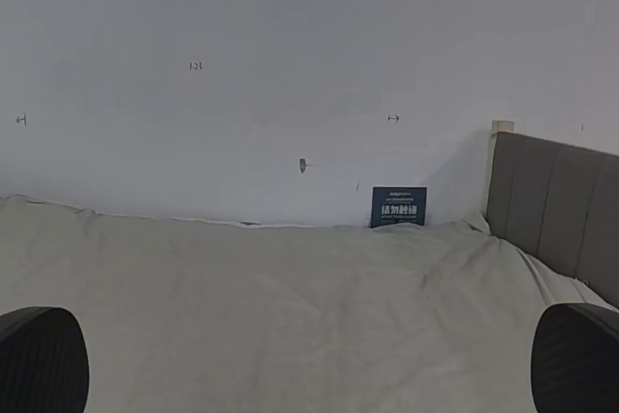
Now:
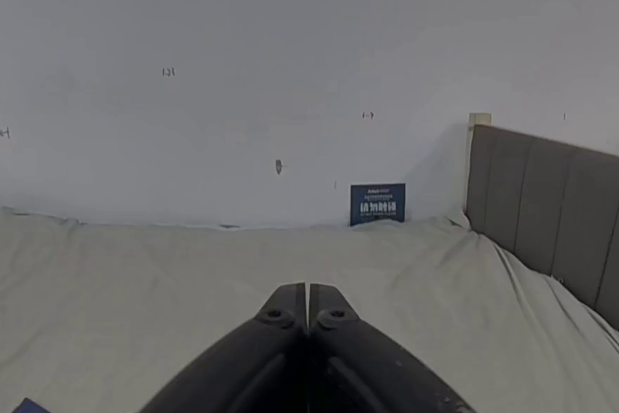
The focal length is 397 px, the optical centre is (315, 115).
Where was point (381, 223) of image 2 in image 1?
[402, 225]
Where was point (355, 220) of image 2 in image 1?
[376, 222]
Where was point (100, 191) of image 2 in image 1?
[118, 183]
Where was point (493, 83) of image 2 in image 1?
[515, 91]
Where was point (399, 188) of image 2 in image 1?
[421, 192]
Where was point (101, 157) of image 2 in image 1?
[121, 148]
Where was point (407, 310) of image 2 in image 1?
[438, 308]
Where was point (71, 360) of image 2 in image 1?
[98, 352]
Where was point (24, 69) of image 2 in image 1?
[45, 55]
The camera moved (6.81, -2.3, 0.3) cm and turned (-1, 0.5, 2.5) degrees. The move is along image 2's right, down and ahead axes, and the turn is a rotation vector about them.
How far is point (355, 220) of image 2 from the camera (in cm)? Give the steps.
Same point in image 1: (376, 222)
Lens distortion: small
With the camera's turn undone = (376, 222) rotated by (1, -0.5, -2.5) degrees = (377, 212)
Disparity in x = 377 - 355 = 22 px
Pixels from centre = 377 - 315 = 62 px
Depth = (focal length * move right - pixels from centre * move ahead) / disparity = (397 * 6.81 - 62 * 0.3) / 22 = (2703.57 - 18.6) / 22 = 2684.97 / 22 = 122.0 cm
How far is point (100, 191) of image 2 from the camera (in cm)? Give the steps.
Same point in image 1: (118, 183)
Lens distortion: too large to triangulate
Depth by eye ≈ 116.7 cm
